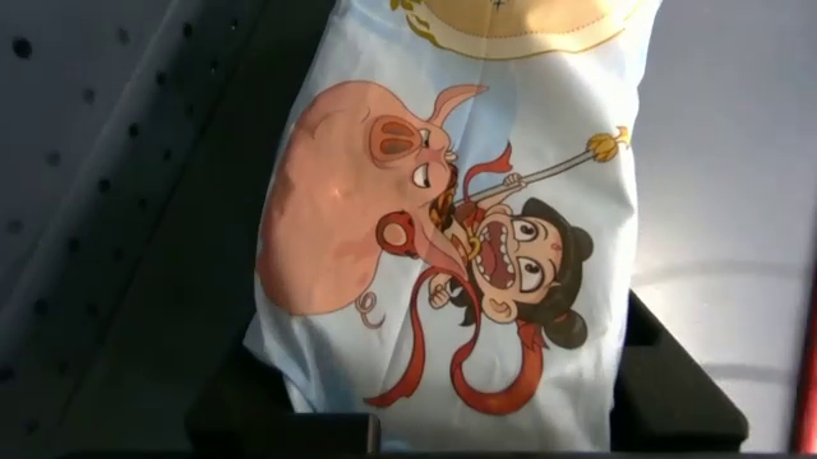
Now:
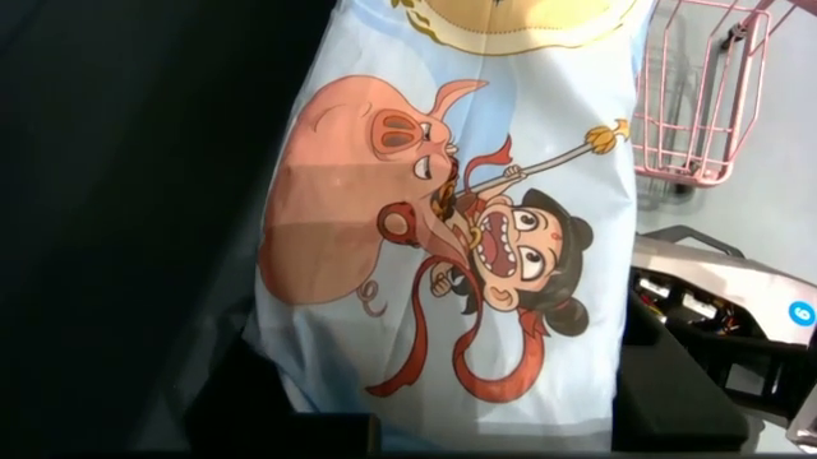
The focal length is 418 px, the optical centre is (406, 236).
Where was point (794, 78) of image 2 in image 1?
out of view
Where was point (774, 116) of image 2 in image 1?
out of view
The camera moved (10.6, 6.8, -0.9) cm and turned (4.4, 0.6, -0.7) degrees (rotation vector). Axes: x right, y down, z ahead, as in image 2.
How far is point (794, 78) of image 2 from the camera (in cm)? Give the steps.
In image 1: out of view, so can't triangulate
Depth by eye: about 89.8 cm
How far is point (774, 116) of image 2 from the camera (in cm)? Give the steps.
In image 1: out of view, so can't triangulate
Depth by eye: about 88.9 cm
